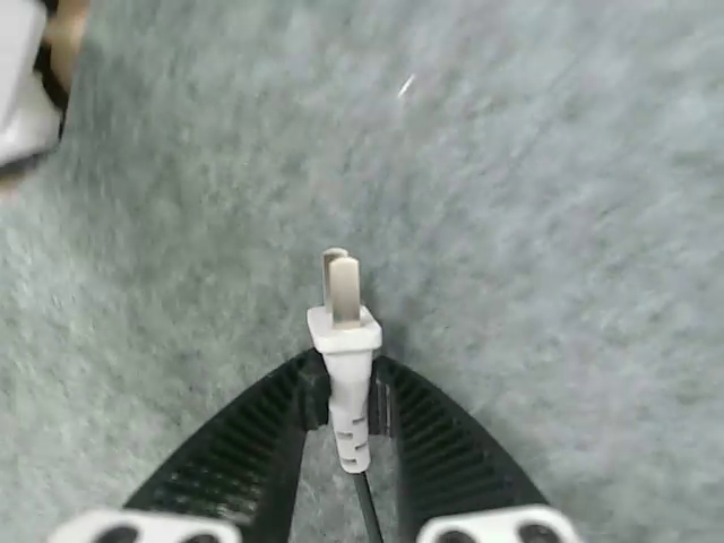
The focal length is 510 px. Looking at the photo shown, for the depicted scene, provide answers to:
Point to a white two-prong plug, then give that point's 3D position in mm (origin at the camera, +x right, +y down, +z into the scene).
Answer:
(343, 338), at (-3, 17, 118)

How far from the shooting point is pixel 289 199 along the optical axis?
0.133 metres

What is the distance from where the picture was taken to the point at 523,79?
0.108 m

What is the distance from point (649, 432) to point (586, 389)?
0.054 ft

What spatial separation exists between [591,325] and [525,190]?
0.112ft

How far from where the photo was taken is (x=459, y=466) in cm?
8.8

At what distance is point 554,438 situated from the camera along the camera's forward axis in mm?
125

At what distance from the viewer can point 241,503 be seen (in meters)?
0.080

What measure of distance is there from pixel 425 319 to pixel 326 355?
27 millimetres

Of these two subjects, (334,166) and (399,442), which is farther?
(334,166)

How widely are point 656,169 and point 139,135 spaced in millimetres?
128

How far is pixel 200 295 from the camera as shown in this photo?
150 millimetres

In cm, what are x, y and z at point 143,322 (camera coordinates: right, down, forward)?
(-6.6, 1.7, 16.0)

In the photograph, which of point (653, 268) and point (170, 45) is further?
point (170, 45)

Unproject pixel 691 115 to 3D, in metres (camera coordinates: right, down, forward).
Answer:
(0.065, -0.029, 0.100)

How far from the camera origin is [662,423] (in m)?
0.116

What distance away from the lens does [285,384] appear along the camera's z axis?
4.36 inches
